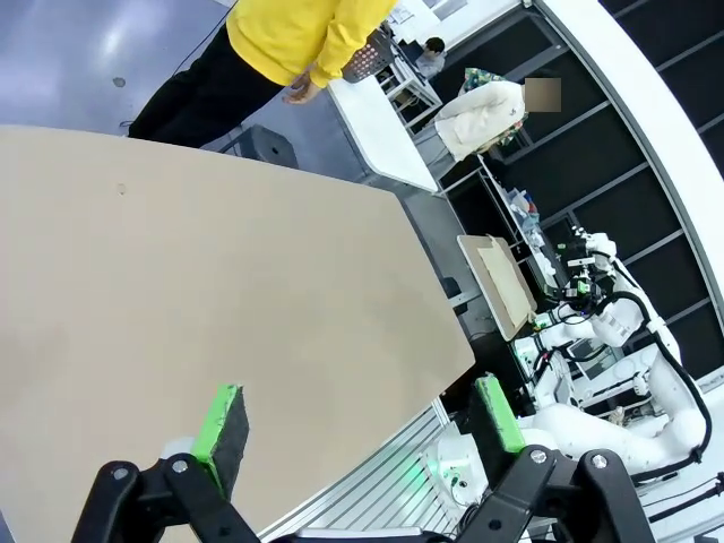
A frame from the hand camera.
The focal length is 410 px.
(1) Can you tell me which is farther away, pixel (x=67, y=36) or pixel (x=174, y=516)?
Solution: pixel (x=67, y=36)
(2) Let me know the depth of pixel (x=710, y=258). A rough figure will do.
Solution: approximately 308 centimetres
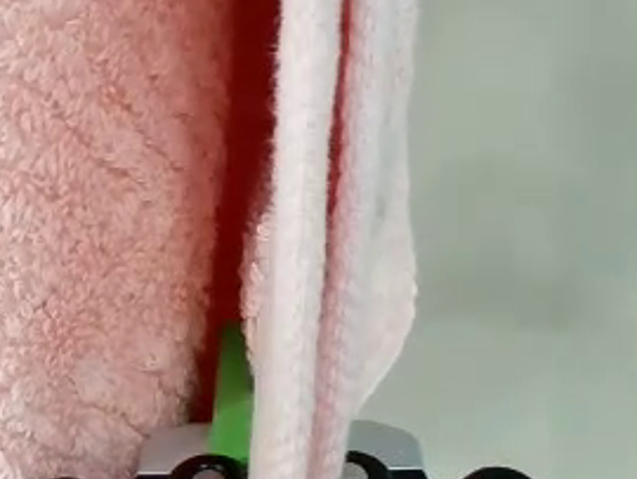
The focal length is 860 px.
(3) Let me know the depth of pixel (x=560, y=258). A rough figure will do.
Solution: approximately 51 centimetres
